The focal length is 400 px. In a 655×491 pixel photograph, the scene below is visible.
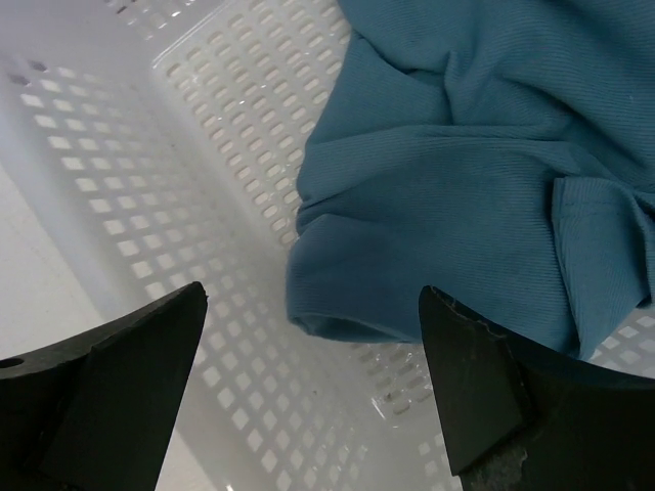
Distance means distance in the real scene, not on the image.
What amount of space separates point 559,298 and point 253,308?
0.147 metres

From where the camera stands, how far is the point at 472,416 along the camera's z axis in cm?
9.7

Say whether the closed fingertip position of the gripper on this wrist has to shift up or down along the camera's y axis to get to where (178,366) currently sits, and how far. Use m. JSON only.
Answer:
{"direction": "down", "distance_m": 0.020}

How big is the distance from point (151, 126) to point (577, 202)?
217mm

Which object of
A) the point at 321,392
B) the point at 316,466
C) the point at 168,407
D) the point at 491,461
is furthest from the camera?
the point at 321,392

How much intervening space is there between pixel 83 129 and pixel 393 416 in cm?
22.6

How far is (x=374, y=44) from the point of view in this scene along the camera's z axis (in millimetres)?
210

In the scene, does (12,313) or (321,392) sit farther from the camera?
(12,313)

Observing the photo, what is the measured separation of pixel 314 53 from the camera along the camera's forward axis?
0.234 m

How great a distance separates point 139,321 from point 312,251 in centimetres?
9.6

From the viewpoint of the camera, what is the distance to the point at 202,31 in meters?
0.239

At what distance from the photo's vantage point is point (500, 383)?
81 millimetres

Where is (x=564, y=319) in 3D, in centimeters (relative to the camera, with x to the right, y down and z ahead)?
(11.0, 3.2, 18.5)

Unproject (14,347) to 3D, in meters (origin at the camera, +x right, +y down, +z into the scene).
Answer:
(-0.215, 0.066, 0.273)

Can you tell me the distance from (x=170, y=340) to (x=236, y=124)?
159 millimetres

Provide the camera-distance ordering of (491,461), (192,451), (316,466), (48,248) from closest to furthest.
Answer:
(491,461) → (192,451) → (316,466) → (48,248)

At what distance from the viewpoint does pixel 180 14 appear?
23.5cm

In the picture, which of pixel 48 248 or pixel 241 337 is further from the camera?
pixel 48 248

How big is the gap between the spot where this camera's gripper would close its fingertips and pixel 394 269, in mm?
58

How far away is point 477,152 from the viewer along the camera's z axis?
0.188 metres

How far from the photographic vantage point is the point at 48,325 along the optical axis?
269mm

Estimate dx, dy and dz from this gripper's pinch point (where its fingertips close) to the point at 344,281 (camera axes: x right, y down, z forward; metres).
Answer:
(0.014, -0.003, 0.031)

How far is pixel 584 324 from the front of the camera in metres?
0.180

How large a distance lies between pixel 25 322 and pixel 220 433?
0.205 m

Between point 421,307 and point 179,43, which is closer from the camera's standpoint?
point 421,307

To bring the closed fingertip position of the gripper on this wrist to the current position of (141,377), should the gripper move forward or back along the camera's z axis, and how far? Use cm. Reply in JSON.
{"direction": "back", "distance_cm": 4.9}

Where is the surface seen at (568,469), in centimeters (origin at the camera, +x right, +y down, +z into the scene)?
(3.8, 3.4, 6.3)
